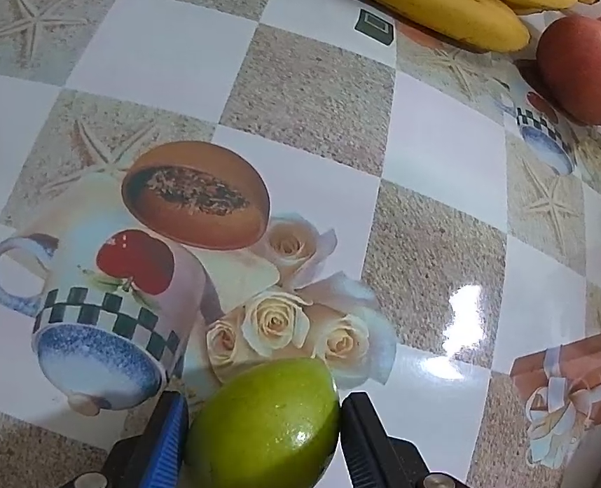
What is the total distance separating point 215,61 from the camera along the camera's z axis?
0.167m

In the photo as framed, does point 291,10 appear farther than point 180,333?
Yes

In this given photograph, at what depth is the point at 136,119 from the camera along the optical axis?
0.151 m

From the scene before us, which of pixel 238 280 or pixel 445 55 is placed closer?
pixel 238 280

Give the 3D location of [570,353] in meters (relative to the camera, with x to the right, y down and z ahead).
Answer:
(0.137, 0.050, 0.180)

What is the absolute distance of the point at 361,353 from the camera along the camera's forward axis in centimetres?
14.9

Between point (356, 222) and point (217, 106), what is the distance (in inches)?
2.78

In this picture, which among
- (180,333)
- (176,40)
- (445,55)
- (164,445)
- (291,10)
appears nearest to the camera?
(164,445)

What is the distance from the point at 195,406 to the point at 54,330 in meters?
0.053

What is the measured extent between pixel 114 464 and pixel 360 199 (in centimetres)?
12.7

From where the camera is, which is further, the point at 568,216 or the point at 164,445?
the point at 568,216

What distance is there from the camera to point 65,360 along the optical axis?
12.1 centimetres

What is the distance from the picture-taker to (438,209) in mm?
175

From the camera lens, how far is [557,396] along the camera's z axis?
0.560 feet

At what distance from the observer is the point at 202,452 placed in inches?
3.92

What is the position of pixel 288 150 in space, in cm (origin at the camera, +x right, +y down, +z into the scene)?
(-0.4, -3.6, 16.4)

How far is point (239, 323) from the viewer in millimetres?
141

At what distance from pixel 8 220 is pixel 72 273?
0.033 metres

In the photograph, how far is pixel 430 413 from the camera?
0.150 m

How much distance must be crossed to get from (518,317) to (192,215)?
0.145 metres

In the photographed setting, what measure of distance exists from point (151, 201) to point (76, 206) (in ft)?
0.090

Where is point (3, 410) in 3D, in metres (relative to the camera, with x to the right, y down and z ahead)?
(-0.097, 0.053, 0.109)

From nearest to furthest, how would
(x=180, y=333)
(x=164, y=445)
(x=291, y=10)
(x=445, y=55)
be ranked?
(x=164, y=445) < (x=180, y=333) < (x=291, y=10) < (x=445, y=55)
